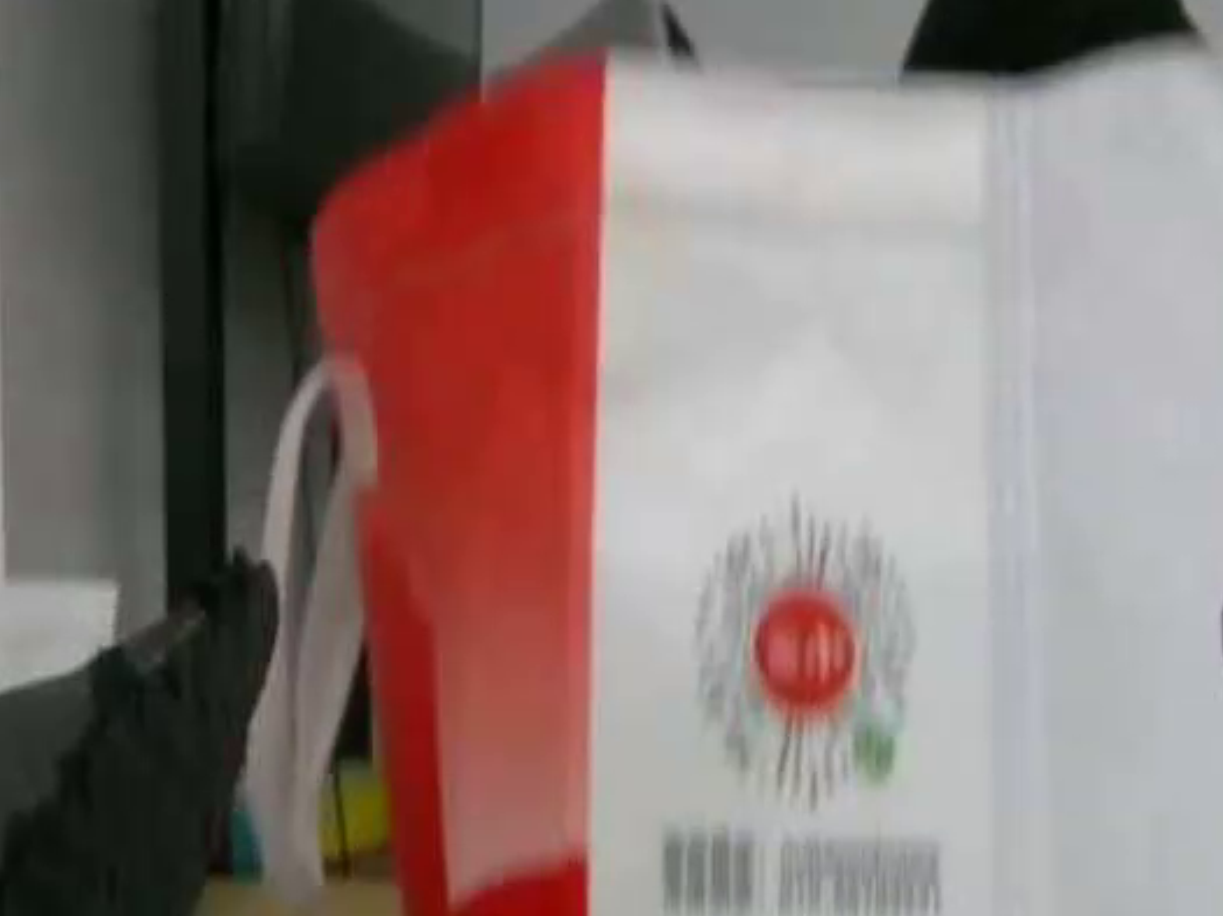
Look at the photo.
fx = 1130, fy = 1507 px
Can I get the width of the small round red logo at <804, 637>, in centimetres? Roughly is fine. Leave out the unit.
2
